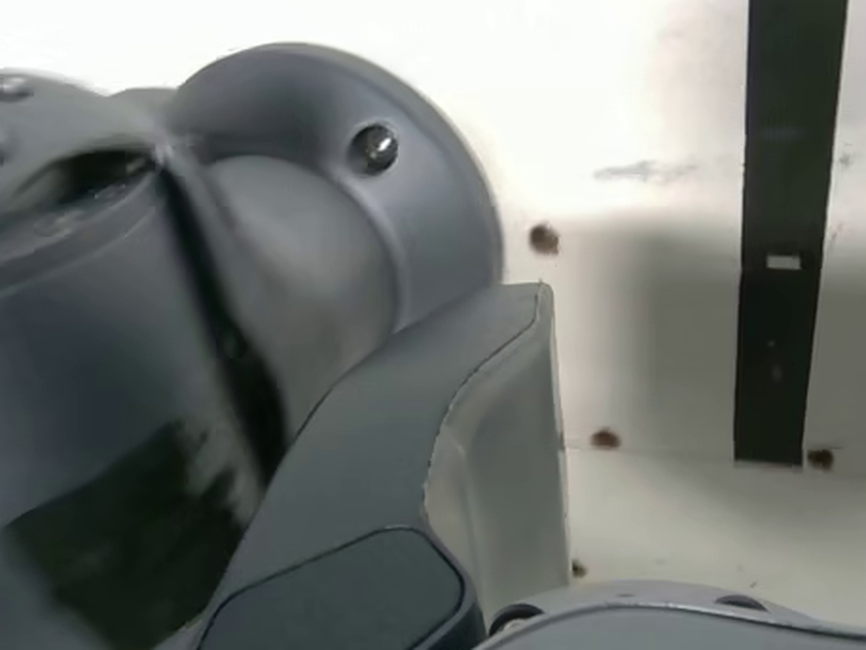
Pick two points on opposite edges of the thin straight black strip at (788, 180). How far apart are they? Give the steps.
True size ≈ 1.9 cm
Edge pixels: (745, 177), (828, 184)
Apparent size = √((828 − 745)² + (184 − 177)²) = 83 px
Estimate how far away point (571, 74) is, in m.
0.175
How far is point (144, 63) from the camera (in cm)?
20.4
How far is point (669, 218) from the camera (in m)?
0.189
